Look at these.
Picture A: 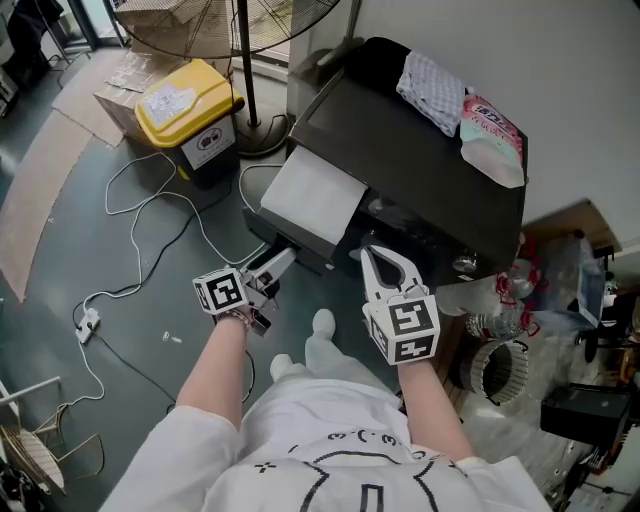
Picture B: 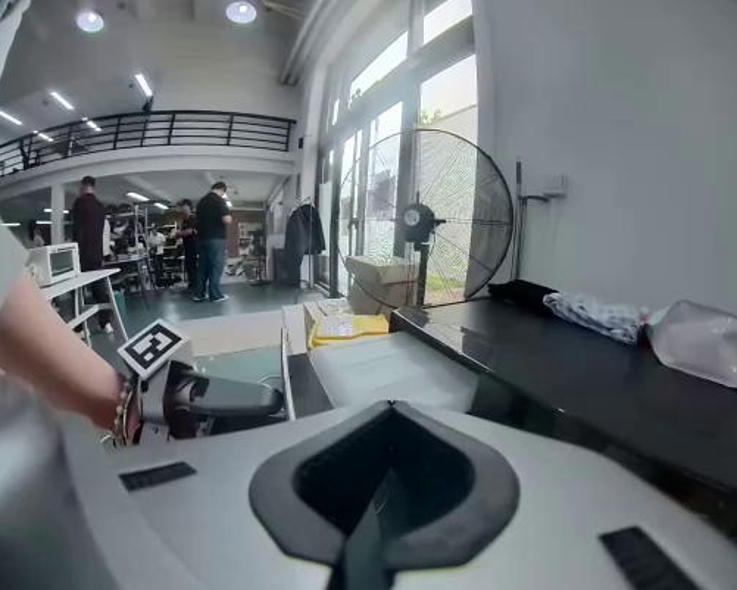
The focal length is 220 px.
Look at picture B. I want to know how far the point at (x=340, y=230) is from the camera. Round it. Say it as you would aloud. three hundred thirty-eight centimetres
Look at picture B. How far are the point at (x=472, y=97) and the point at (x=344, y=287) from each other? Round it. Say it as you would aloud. two hundred eighty-six centimetres
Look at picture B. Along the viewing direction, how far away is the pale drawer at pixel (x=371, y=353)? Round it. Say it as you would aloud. thirty centimetres
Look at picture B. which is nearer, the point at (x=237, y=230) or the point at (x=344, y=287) the point at (x=344, y=287)
